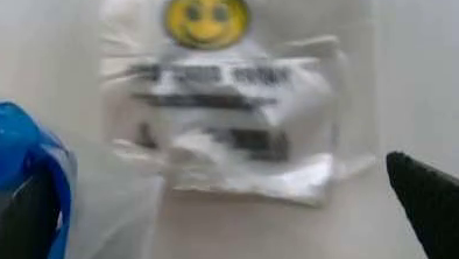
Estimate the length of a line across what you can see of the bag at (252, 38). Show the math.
Physical span ≈ 34.7 cm
Opposite edges: (101, 38), (371, 38)
Span in the image = 371 - 101 = 270 px
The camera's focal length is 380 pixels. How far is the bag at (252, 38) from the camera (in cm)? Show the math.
Distance = focal length * physical span / span in the image = 380 * 34.7 / 270 = 48.8 cm
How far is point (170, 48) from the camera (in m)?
0.496
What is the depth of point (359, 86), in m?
0.431
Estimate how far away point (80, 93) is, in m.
0.646
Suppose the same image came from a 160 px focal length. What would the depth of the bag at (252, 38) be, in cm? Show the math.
Distance = focal length * physical span / span in the image = 160 * 34.7 / 270 = 20.6 cm
